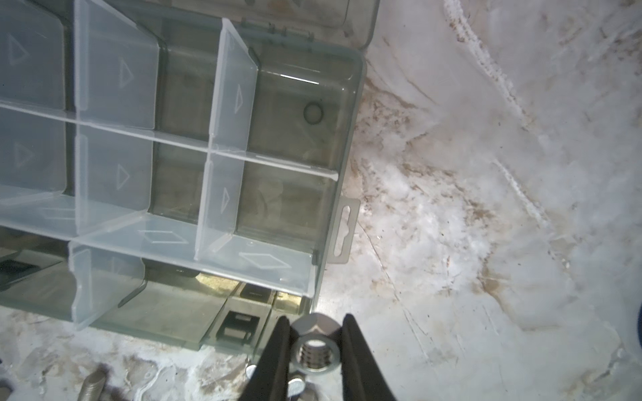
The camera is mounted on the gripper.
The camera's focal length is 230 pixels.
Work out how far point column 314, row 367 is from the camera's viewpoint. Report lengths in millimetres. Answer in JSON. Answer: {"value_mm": 90}
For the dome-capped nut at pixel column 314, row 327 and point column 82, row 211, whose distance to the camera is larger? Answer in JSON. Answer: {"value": "point column 82, row 211"}
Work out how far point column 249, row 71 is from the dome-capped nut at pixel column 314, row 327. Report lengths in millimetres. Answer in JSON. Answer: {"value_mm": 153}
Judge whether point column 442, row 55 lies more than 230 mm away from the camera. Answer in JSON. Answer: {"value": false}
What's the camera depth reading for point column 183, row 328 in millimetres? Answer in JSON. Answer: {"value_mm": 166}
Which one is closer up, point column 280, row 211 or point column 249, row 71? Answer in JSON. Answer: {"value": "point column 249, row 71"}
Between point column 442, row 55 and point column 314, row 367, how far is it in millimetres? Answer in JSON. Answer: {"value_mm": 204}
